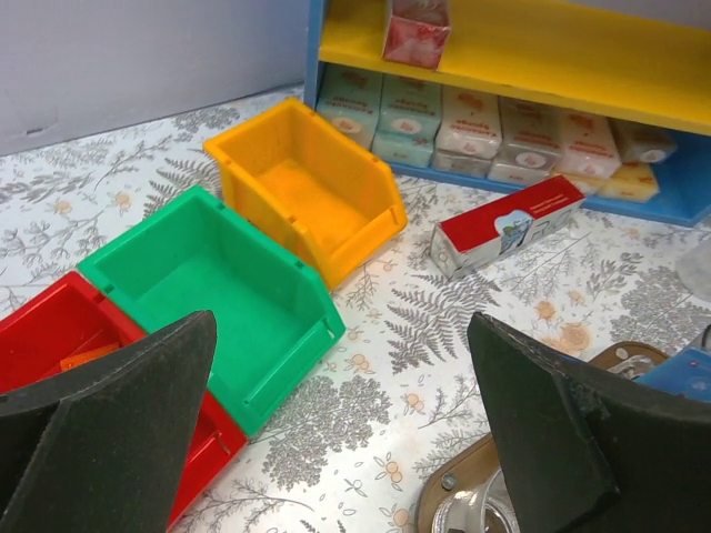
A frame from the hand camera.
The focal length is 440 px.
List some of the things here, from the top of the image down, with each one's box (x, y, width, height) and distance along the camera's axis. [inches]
1. small tea box: [383, 0, 68, 70]; 15.0 in
2. blue and yellow shelf: [306, 0, 405, 227]; 18.2 in
3. small tea box: [317, 64, 65, 85]; 19.3 in
4. small tea box: [378, 76, 63, 63]; 19.6 in
5. small tea box: [435, 87, 67, 73]; 19.5 in
6. yellow plastic bin: [204, 98, 203, 191]; 19.6 in
7. small tea box: [500, 98, 62, 73]; 19.7 in
8. small tea box: [557, 109, 64, 70]; 20.0 in
9. small tea box: [611, 119, 67, 44]; 20.6 in
10. small tea box: [372, 131, 61, 37]; 20.0 in
11. small tea box: [432, 149, 59, 29]; 20.2 in
12. small tea box: [488, 159, 61, 28]; 20.4 in
13. small tea box: [598, 163, 62, 40]; 20.7 in
14. small tea box: [550, 169, 58, 28]; 20.6 in
15. small tea box: [430, 177, 154, 102]; 17.0 in
16. green plastic bin: [79, 187, 265, 249]; 16.1 in
17. red box: [0, 272, 247, 253]; 13.4 in
18. blue plastic object: [637, 349, 74, 54]; 10.0 in

